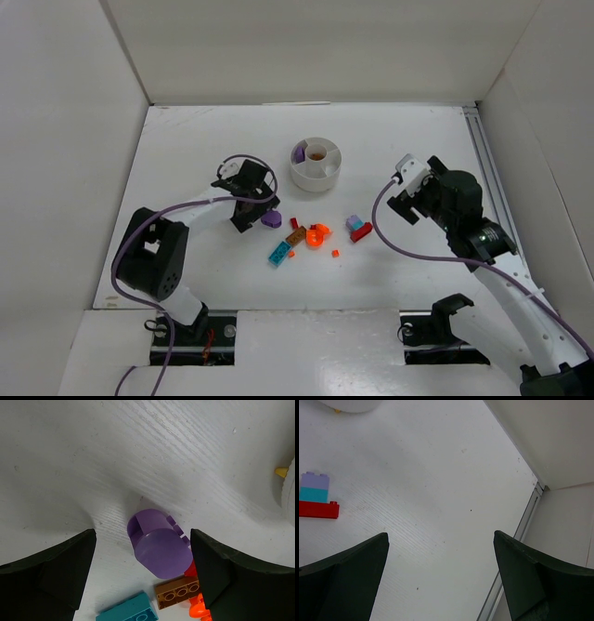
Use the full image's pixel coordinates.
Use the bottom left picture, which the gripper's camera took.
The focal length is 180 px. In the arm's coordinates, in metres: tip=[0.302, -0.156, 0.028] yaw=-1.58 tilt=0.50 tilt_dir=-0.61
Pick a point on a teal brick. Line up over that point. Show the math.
Teal brick: at (129, 610)
Going straight down, the gripper lands at: (141, 532)
Gap right in the image ≈ -0.015 m
Gap up in the image ≈ -0.103 m
Image right, in the arm's axes = (cos(yaw), sin(yaw)) = (cos(-1.58), sin(-1.58)) = (-0.009, -1.000)
Image up, in the arm's axes = (-sin(yaw), cos(yaw)) = (1.000, -0.009)
Move = gap right · image right + gap up · image up = -0.015 · (-0.009, -1.000) + (-0.103) · (1.000, -0.009) = (-0.103, 0.016) m
Goal = tip + move = (0.302, -0.156) + (-0.103, 0.016) = (0.199, -0.140) m
Length of the move = √((-0.103)² + 0.016²) = 0.104 m
Lined up to begin with (within 0.02 m)? 0.104 ≥ 0.02, so no
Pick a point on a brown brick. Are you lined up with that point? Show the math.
Brown brick: at (177, 596)
Going straight down, the gripper lands at: (141, 532)
Gap right in the image ≈ 0.047 m
Gap up in the image ≈ -0.115 m
Image right, in the arm's axes = (cos(yaw), sin(yaw)) = (cos(-1.58), sin(-1.58)) = (-0.009, -1.000)
Image up, in the arm's axes = (-sin(yaw), cos(yaw)) = (1.000, -0.009)
Move = gap right · image right + gap up · image up = 0.047 · (-0.009, -1.000) + (-0.115) · (1.000, -0.009) = (-0.115, -0.046) m
Goal = tip + move = (0.302, -0.156) + (-0.115, -0.046) = (0.187, -0.202) m
Length of the move = √((-0.115)² + (-0.046)²) = 0.124 m
Lined up (within 0.02 m)? 0.124 ≥ 0.02, so no
